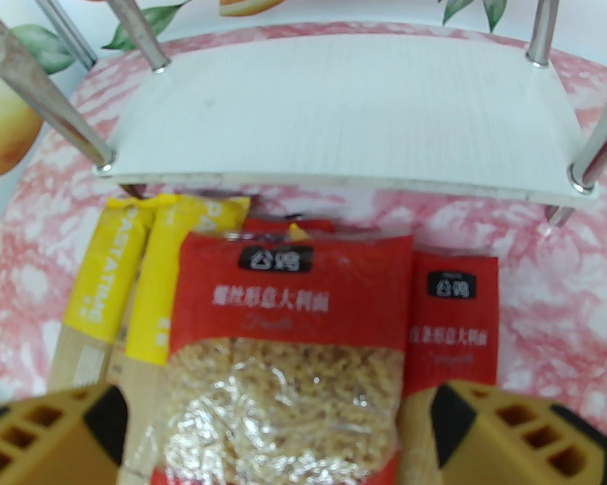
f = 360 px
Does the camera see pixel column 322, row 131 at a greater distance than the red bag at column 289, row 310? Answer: yes
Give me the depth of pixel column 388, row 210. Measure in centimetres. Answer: 31.7 cm
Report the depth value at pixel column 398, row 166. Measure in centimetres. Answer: 25.8 cm
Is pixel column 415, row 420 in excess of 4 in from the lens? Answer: yes
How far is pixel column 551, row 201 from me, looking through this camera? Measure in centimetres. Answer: 22.8 cm
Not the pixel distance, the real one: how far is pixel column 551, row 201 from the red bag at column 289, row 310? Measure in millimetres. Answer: 219 mm
